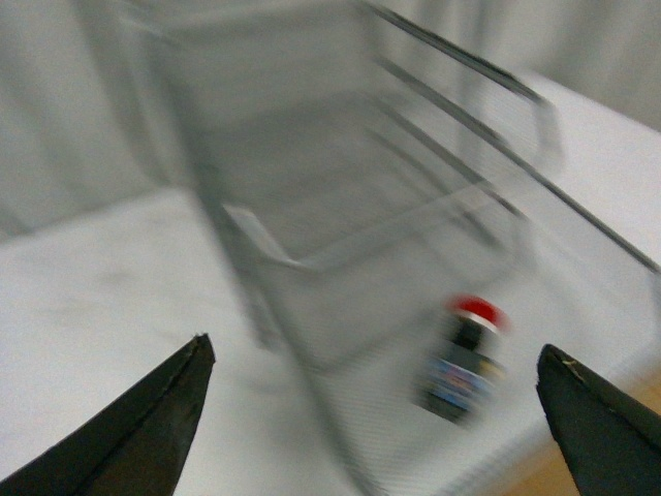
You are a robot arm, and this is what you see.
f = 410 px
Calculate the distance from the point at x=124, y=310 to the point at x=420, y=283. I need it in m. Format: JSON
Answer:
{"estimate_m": 0.294}
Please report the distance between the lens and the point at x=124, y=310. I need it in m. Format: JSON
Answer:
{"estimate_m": 0.404}
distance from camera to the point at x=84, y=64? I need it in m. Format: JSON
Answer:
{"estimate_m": 0.391}
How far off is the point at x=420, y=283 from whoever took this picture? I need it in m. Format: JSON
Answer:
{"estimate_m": 0.411}
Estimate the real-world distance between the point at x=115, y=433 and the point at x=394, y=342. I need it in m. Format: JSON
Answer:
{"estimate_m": 0.322}
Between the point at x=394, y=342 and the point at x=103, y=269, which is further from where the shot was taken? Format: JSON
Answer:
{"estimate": "point at x=103, y=269"}
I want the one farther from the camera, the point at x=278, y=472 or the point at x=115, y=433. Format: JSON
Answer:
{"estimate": "point at x=278, y=472"}
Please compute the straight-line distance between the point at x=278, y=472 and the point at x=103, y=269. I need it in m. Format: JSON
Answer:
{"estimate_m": 0.284}
